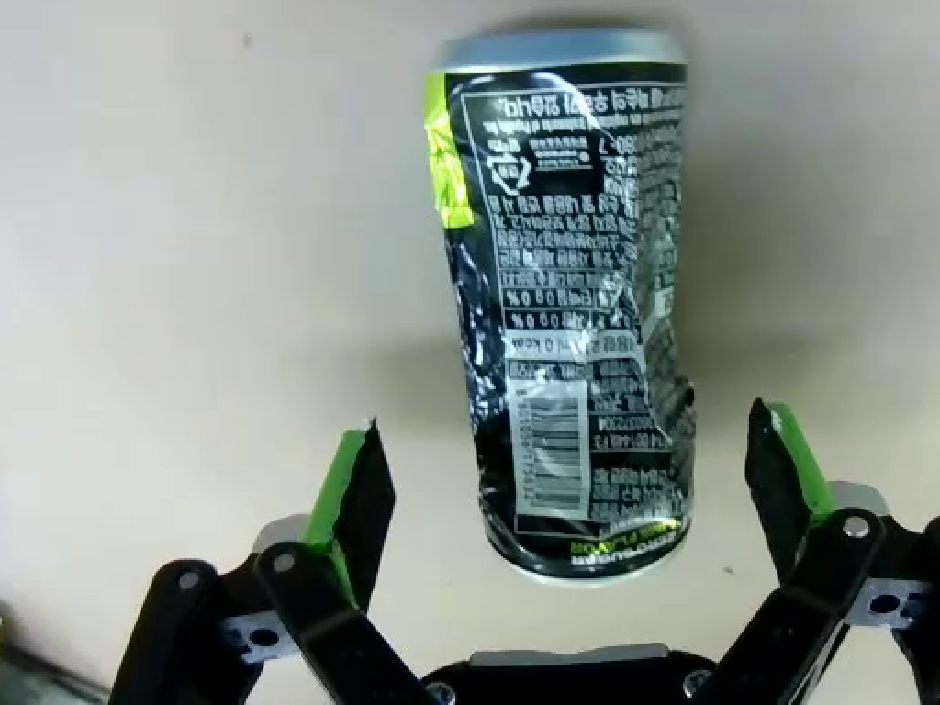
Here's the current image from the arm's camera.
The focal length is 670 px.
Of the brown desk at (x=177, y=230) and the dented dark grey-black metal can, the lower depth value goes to the dented dark grey-black metal can.
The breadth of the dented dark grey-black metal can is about 4.3cm.
